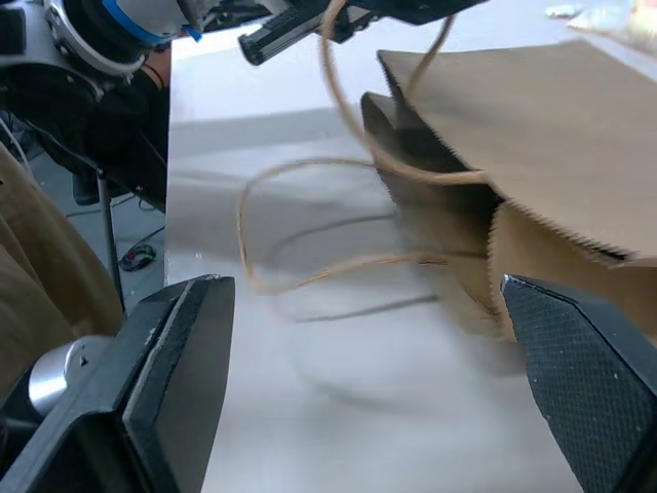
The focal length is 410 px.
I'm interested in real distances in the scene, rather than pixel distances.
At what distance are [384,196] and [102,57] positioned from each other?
21.0cm

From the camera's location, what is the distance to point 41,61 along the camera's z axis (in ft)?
0.851

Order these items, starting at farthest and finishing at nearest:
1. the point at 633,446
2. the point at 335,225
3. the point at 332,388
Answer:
the point at 335,225
the point at 332,388
the point at 633,446

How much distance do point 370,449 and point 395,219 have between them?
5.63 inches

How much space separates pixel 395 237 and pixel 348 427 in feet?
0.387

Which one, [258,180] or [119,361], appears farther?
[258,180]

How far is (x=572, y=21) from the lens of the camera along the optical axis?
490 mm

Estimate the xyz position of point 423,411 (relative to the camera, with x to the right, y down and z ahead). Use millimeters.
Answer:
(44, 71, 174)

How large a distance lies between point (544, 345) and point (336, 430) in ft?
0.377

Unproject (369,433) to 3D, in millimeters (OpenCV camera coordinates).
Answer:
(20, 79, 170)

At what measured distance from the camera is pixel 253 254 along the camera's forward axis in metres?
0.260

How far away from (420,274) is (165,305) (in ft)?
0.575

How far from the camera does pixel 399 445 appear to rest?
165mm

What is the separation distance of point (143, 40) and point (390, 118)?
6.77 inches

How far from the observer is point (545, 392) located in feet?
0.271

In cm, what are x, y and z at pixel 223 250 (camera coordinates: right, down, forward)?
(-6.5, 0.3, 26.8)

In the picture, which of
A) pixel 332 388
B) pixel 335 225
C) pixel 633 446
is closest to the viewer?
pixel 633 446

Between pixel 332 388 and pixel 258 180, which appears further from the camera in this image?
pixel 258 180

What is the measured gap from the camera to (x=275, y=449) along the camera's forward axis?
0.560 feet

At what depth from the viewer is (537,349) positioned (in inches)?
3.38

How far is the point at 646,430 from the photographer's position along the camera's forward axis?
58 mm

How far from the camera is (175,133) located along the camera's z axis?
0.403 metres

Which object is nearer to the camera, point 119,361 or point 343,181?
point 119,361
